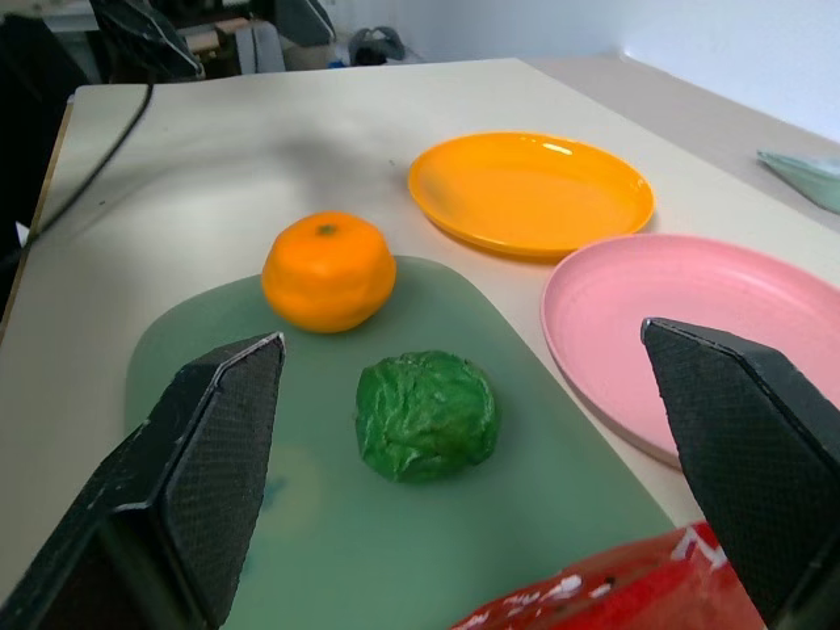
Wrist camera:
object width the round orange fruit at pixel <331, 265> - 7 cm
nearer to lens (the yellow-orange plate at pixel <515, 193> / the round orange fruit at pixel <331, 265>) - the round orange fruit
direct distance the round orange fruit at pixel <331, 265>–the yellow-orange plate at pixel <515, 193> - 23 cm
